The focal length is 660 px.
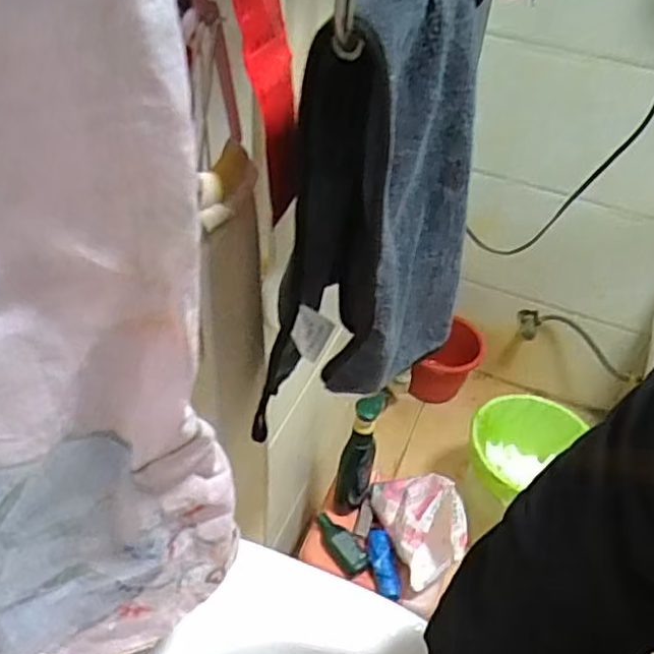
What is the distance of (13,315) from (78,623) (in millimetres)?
223

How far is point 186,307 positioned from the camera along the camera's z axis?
10.50 inches

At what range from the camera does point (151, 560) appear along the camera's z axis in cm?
37.9

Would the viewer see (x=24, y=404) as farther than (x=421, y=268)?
No

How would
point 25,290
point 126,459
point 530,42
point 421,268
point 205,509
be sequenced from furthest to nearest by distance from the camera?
1. point 530,42
2. point 421,268
3. point 205,509
4. point 126,459
5. point 25,290

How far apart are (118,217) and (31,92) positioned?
0.050m

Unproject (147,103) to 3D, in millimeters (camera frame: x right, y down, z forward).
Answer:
(-59, -73, 217)

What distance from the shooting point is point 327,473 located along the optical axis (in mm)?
1227

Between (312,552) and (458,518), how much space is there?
0.261 m

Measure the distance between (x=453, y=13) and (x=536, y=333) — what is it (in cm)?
120.1

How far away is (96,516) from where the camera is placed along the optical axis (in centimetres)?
34.7

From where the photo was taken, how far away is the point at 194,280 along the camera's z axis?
26.0 cm

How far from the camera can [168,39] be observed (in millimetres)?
212

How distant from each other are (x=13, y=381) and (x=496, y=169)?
1.252 metres

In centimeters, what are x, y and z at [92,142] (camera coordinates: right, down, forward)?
(-8.0, -6.3, 22.6)

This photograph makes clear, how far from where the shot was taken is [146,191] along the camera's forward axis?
238 millimetres

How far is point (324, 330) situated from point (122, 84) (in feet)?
0.794

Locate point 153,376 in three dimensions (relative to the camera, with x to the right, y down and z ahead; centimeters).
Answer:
(-8.0, 2.3, 30.6)

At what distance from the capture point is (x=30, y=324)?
0.879 feet

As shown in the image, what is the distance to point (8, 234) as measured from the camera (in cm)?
24.5

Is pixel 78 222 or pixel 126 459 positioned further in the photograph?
pixel 126 459

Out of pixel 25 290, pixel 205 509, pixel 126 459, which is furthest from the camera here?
pixel 205 509
